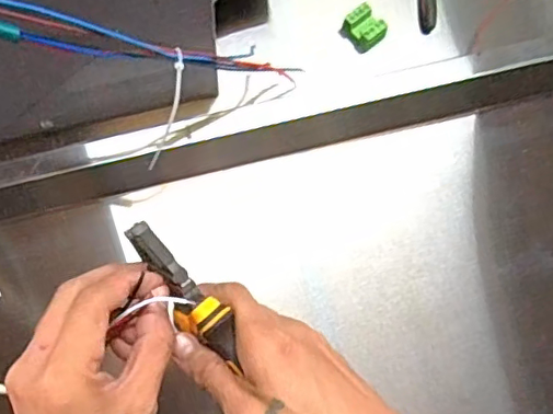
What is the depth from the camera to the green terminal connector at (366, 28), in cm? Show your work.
Edges: (348, 13), (378, 44)
Physical span parallel to the image plane: about 3.3 cm
Span in the image = sqrt((378 - 348)^2 + (44 - 13)^2) = 43 px
Focal length: about 610 px
Distance = focal length * physical span / span in the image = 610 * 3.3 / 43 = 46.8 cm
